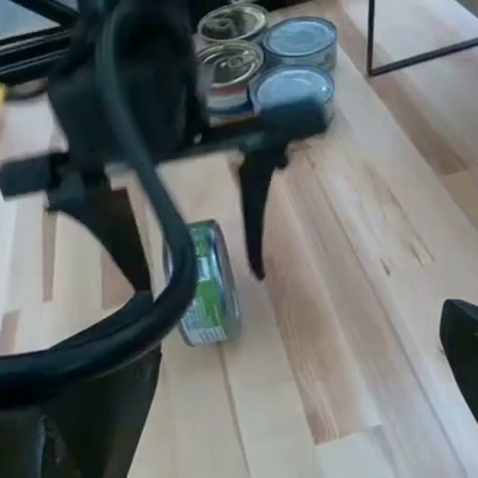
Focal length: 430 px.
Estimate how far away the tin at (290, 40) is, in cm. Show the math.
Actual size ≈ 8.5 cm
Endpoints: (263, 38), (336, 45)
Size in the image = √((336 - 263)² + (45 - 38)²) = 73 px
Distance = focal length · actual size / size in the image = 430 · 8.5 / 73 = 50.1 cm
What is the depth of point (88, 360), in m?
0.071
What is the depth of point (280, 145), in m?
0.231
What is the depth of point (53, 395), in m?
0.061
